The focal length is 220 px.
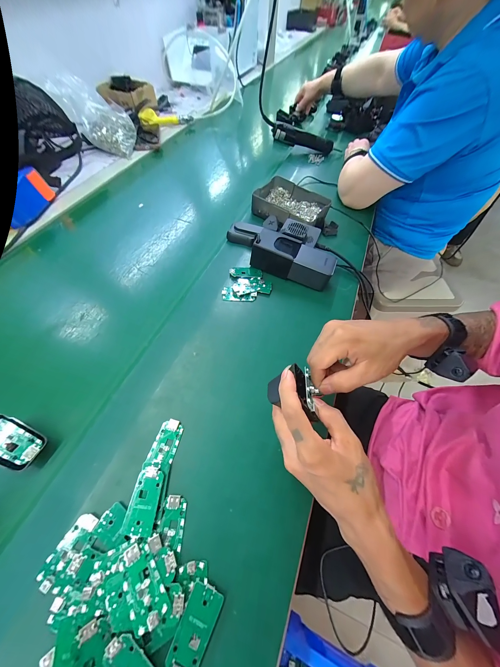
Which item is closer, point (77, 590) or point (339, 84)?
point (77, 590)

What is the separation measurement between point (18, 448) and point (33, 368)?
0.446 metres

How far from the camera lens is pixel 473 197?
20.94 inches

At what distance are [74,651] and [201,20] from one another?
1.854 meters

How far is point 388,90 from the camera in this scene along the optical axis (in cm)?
74.6

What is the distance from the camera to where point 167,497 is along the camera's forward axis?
0.264 m

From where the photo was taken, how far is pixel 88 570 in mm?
228

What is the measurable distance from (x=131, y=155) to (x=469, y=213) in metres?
0.945

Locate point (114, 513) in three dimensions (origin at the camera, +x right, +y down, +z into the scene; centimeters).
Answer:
(-15.2, 20.2, 25.3)

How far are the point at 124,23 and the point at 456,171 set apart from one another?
1261mm

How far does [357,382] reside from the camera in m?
0.237

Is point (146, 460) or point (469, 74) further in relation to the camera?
point (469, 74)

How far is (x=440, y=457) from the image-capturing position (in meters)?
0.328

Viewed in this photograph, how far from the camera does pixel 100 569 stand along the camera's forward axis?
227mm

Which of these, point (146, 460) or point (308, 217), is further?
point (308, 217)

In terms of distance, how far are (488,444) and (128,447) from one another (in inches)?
17.34

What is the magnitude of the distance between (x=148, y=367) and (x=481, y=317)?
484 millimetres

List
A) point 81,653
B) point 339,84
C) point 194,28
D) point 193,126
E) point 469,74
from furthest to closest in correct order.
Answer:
point 194,28 > point 193,126 > point 339,84 > point 469,74 > point 81,653

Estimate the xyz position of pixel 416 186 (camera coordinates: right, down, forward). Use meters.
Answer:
(0.386, -0.341, 0.522)

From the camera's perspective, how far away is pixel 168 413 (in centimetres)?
31.1

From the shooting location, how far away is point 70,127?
2.070 feet

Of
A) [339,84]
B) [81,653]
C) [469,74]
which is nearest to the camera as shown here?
[81,653]

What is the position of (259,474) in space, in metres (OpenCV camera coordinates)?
(0.012, 0.182, 0.290)
